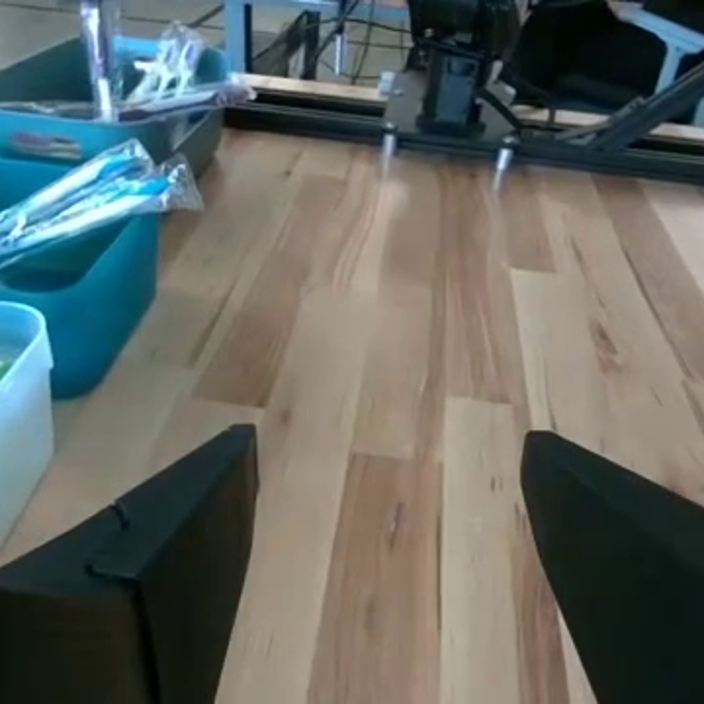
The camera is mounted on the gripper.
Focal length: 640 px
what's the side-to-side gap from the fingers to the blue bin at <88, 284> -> My estimate is 11.9 cm to the left.
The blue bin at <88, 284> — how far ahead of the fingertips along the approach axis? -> Close to 17.6 cm.
